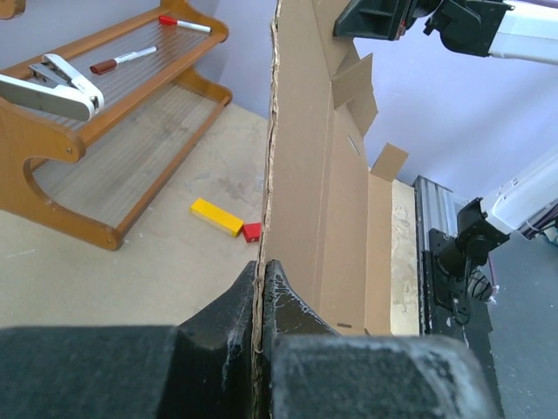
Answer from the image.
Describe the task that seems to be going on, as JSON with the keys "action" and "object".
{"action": "gripping or folding", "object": "cardboard"}
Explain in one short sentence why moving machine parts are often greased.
Grease reduces friction and wear between parts that rub together.
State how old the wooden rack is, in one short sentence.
The photo doesn't show how old the wooden rack is, so I can't tell.
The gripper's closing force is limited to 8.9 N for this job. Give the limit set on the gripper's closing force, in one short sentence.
The closing force is limited to 8.9 N.
What's the distance from my viewpoint to the yellow block located at x=216, y=216?
That's 552mm.
How far into the scene is the red block located at x=252, y=230, counting from the camera?
Looks like 565mm.
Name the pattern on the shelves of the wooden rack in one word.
Striped
